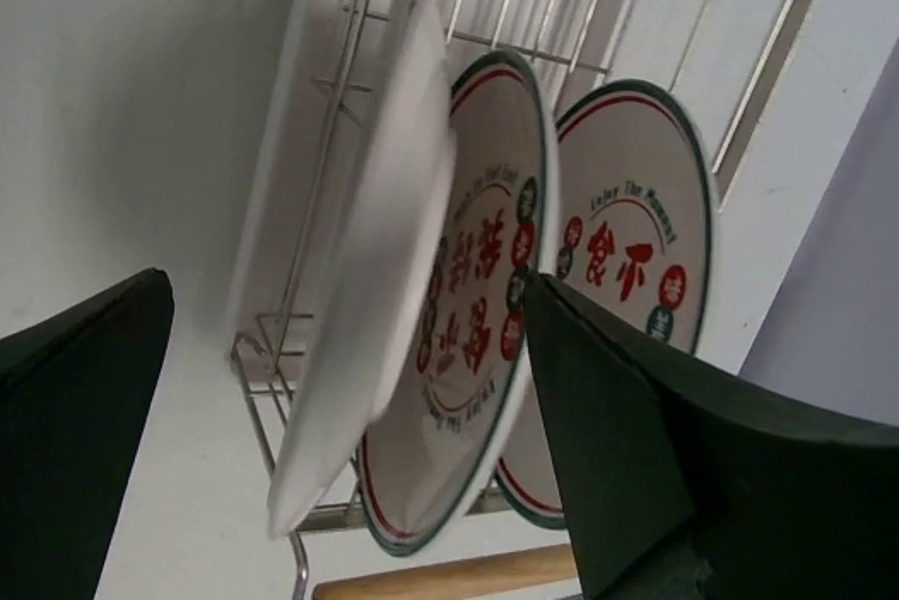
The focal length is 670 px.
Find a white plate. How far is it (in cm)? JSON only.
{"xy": [429, 453], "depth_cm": 25.2}
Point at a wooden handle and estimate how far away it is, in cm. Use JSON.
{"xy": [448, 582], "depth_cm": 27.8}
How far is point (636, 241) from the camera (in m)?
0.287
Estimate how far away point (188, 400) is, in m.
0.409
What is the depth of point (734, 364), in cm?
61.2
